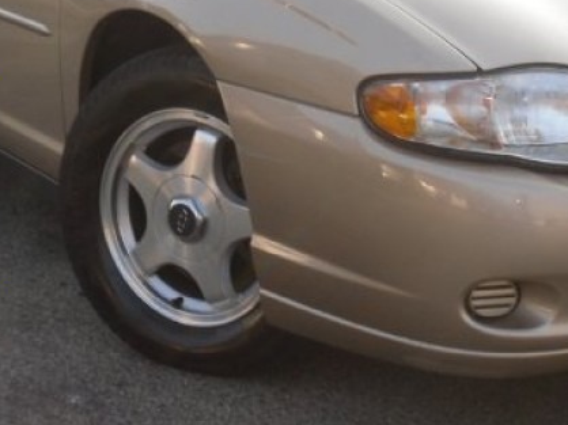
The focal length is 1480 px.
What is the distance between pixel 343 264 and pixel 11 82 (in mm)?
1465

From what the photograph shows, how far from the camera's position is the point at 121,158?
3365 millimetres

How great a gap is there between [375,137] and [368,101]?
70 mm

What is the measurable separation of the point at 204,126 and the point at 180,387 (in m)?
0.56

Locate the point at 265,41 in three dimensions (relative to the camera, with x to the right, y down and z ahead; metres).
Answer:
(-0.04, -0.33, 2.87)

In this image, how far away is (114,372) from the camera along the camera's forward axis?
3333 mm

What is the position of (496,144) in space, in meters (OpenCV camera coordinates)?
(0.37, -0.12, 2.56)

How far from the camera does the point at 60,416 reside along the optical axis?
3.11m

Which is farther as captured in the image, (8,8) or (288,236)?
(8,8)

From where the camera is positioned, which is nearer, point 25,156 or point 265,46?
point 265,46

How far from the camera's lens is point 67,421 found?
10.1 ft

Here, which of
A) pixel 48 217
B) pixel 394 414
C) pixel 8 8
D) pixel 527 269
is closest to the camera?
pixel 527 269

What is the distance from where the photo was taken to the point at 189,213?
319 cm

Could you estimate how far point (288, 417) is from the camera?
120 inches

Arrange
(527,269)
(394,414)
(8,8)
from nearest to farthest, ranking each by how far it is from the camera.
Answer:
(527,269) → (394,414) → (8,8)

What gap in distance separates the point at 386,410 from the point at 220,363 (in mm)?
380

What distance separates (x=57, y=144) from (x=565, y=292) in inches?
61.3

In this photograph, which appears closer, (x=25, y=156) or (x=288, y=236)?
(x=288, y=236)

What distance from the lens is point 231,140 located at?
10.3ft

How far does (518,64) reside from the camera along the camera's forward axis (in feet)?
8.47

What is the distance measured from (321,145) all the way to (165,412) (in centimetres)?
73

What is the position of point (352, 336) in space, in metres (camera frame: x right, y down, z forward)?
(0.13, 0.23, 2.79)

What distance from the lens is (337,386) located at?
3197 mm
